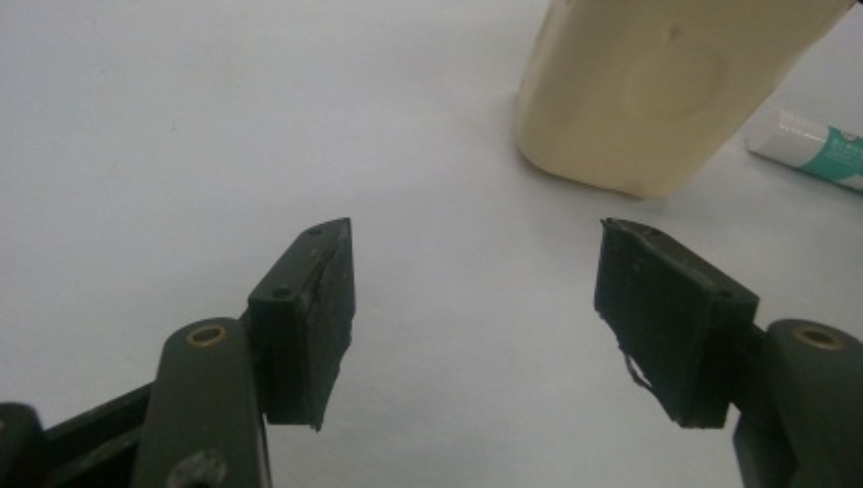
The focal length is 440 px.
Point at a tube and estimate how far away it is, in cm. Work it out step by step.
Position in the image: (815, 153)
Opposite edges: (802, 170), (818, 124)
Apparent size = √((818 − 802)² + (170 − 124)²) = 49 px
Physical size ≈ 2.5 cm
Distance from the camera = focal length × physical size ÷ apparent size = 440 × 2.5 ÷ 49 = 22.4 cm
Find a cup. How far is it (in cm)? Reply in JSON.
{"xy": [654, 92], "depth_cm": 16.0}
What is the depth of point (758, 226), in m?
0.218
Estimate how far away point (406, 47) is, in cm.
25.6
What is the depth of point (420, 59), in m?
0.251
